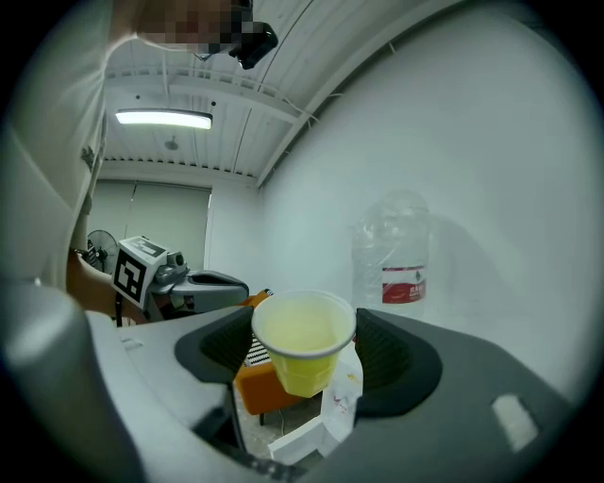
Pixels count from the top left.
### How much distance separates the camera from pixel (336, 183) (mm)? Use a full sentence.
Pixel (336, 183) has a depth from the camera of 1084mm.

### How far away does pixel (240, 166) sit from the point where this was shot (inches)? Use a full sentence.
The distance from the camera to pixel (240, 166) is 98.4in.

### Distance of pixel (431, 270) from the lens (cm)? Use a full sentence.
From where the picture was taken, pixel (431, 270) is about 50.0cm away.

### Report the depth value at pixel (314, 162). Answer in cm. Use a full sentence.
Pixel (314, 162) appears at a camera distance of 136.7cm.

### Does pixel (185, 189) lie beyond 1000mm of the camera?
Yes.

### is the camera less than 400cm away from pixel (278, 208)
Yes.

